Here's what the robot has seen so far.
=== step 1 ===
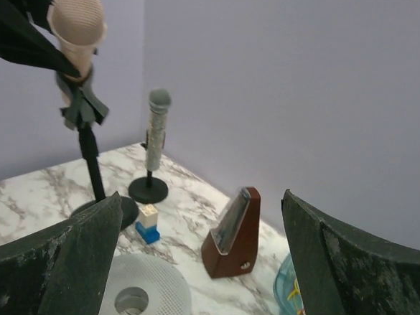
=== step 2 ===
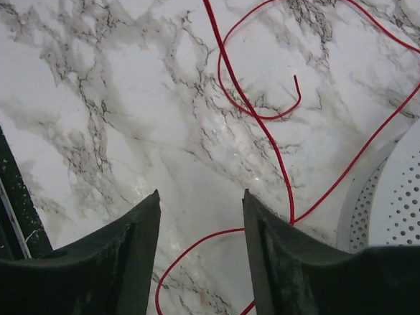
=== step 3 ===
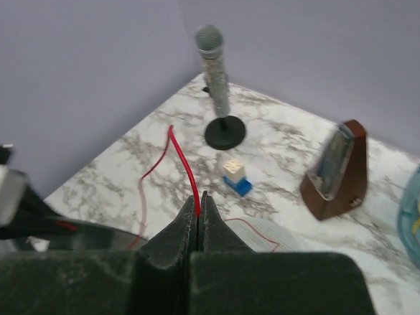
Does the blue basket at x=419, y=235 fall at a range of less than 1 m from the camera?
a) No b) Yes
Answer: b) Yes
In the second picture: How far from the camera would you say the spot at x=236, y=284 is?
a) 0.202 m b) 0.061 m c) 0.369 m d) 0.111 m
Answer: a) 0.202 m
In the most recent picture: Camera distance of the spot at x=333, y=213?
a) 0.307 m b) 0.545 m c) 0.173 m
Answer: b) 0.545 m
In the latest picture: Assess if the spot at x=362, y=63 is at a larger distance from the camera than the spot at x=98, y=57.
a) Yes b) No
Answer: b) No
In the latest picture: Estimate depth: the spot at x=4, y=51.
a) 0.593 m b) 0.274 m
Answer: a) 0.593 m
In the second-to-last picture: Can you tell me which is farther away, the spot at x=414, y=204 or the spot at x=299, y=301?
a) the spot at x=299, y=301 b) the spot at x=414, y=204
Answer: b) the spot at x=414, y=204
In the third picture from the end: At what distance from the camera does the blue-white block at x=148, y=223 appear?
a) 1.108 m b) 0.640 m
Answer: b) 0.640 m
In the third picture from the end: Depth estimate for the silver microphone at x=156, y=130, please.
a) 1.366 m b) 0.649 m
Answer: b) 0.649 m
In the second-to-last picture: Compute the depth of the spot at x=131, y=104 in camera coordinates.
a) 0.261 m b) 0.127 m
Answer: a) 0.261 m
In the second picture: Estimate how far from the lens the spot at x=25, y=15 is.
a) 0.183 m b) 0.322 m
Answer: b) 0.322 m
